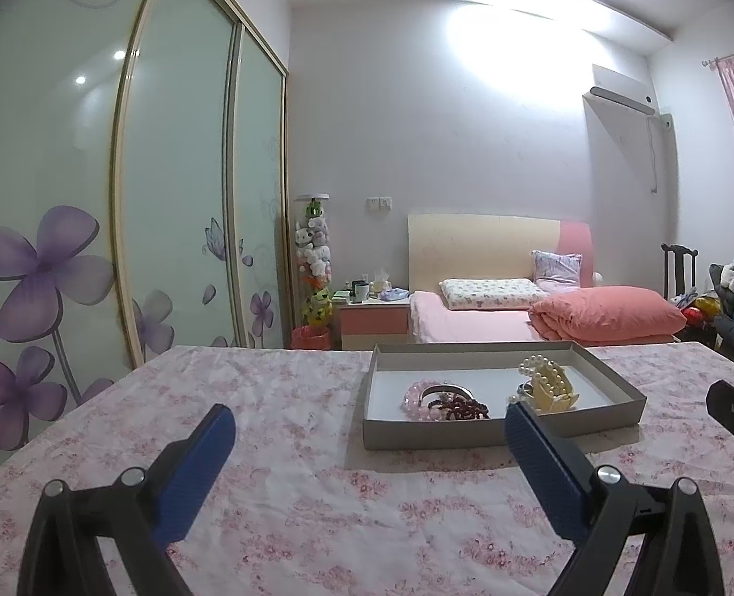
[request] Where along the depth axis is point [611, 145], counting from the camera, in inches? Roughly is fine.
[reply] About 79 in
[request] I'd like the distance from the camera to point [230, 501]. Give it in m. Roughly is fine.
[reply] About 0.21 m
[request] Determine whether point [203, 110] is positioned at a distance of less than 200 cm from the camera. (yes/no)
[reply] Yes
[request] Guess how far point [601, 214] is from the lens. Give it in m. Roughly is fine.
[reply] About 2.13 m
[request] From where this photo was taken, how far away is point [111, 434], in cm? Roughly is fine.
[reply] About 27 cm
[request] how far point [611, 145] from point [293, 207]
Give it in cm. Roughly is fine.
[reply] About 271 cm
